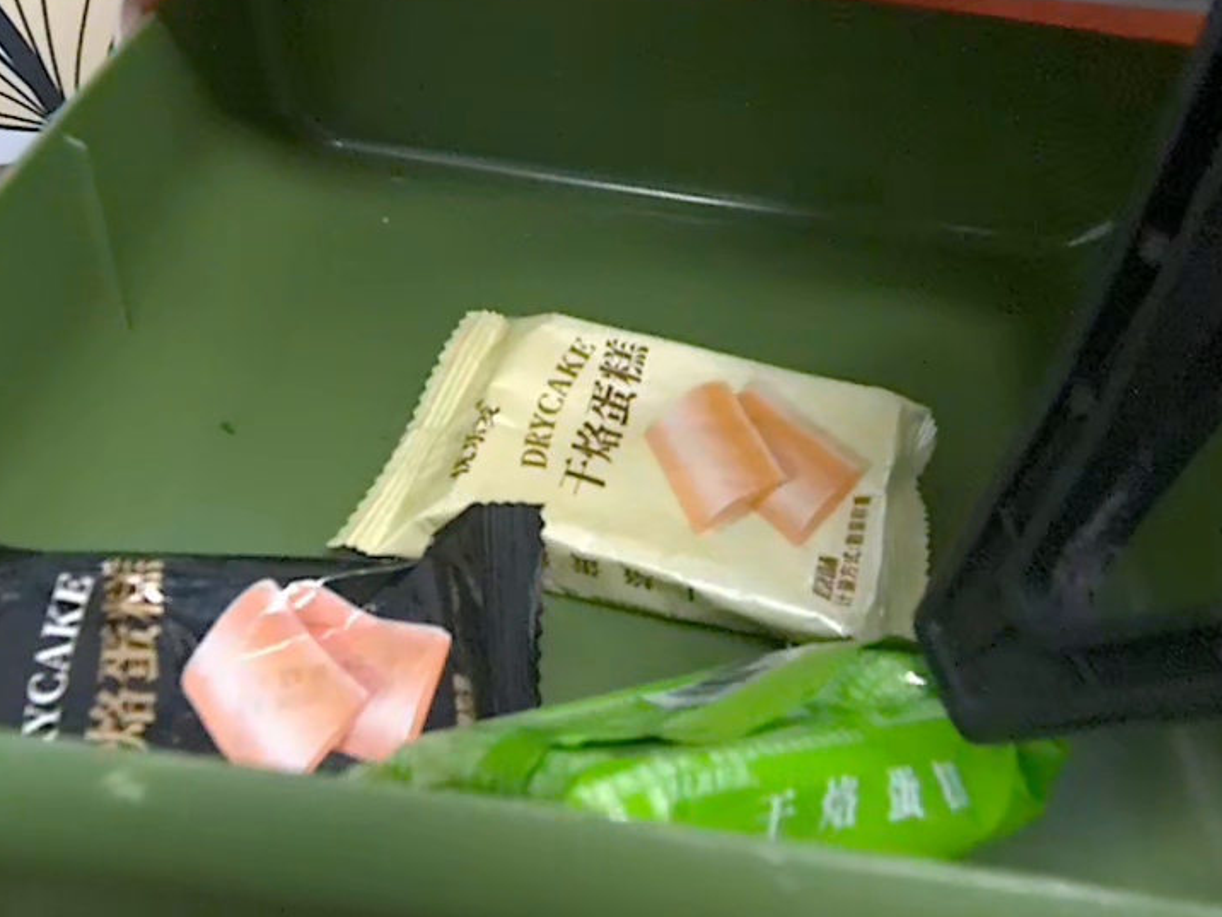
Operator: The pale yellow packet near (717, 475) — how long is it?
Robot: 8.3 centimeters
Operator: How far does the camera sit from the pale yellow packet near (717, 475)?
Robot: 17.6 centimeters
